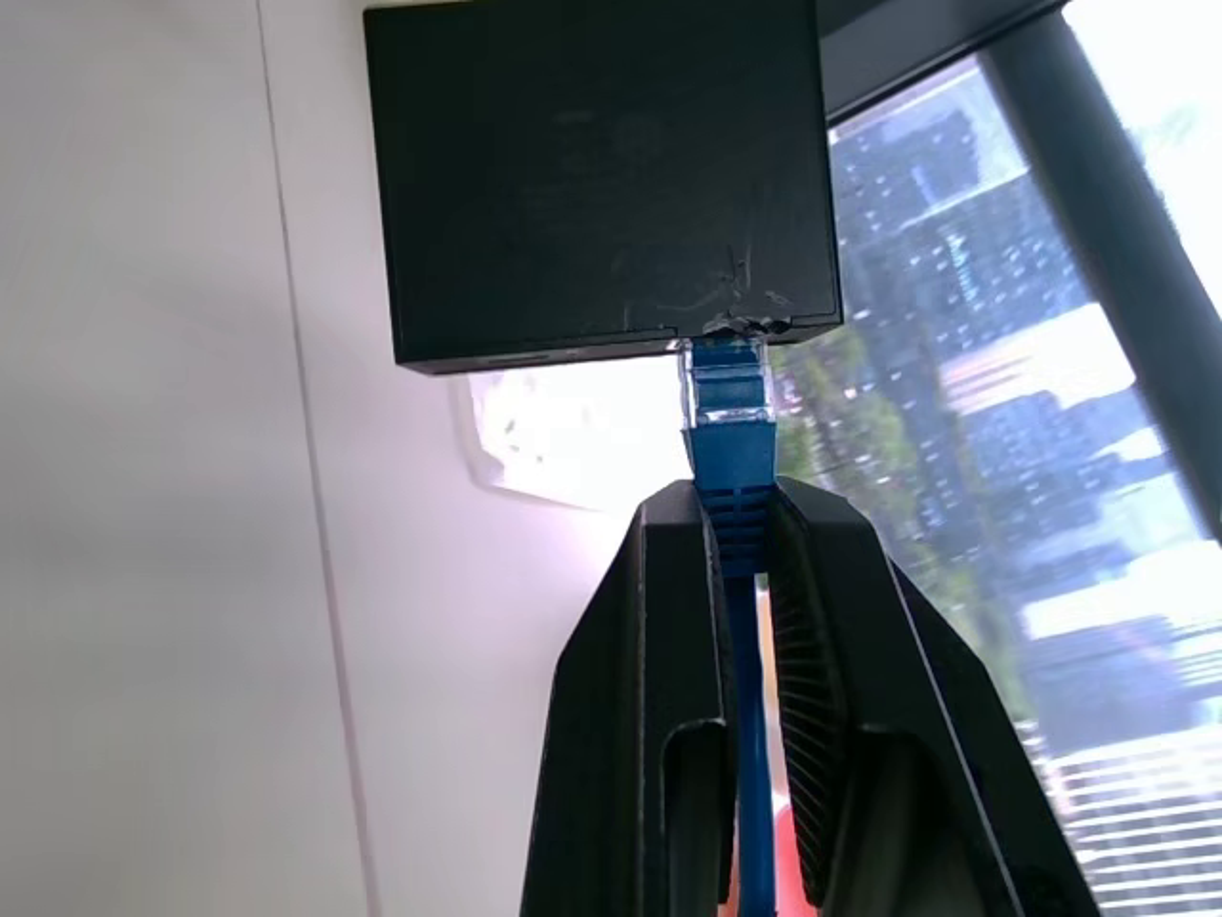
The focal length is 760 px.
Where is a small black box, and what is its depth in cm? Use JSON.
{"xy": [604, 176], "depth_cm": 9.0}
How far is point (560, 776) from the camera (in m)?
0.060
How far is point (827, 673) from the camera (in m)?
0.064
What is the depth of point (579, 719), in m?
0.063
